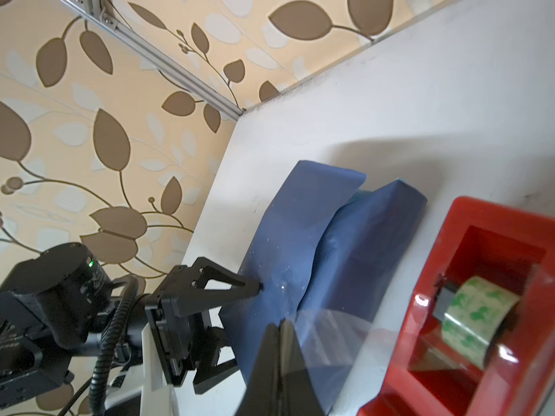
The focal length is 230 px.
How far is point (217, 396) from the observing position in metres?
0.348

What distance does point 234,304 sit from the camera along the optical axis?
0.263 metres

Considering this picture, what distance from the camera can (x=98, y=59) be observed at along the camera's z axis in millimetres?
612

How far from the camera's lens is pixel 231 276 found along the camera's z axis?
0.250 metres

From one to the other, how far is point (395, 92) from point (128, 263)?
0.782 meters

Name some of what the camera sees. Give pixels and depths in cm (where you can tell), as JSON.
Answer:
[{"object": "red tape dispenser", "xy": [496, 287]}, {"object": "roll", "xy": [475, 317], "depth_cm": 11.5}]

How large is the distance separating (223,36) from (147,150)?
1.266ft

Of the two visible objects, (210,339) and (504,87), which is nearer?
(504,87)

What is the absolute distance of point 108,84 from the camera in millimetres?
630

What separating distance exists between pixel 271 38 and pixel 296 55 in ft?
0.186

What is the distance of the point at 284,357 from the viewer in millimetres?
75

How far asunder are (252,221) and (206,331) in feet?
0.658

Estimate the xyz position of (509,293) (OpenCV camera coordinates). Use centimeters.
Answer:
(11.0, 3.8, 11.3)

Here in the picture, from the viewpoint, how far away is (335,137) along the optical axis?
0.335 m

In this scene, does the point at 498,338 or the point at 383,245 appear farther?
the point at 383,245

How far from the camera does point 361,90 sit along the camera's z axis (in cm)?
32.9

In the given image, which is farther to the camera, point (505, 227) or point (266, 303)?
point (266, 303)

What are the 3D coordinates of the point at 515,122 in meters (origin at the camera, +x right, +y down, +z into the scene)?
(0.185, -0.062, 0.182)
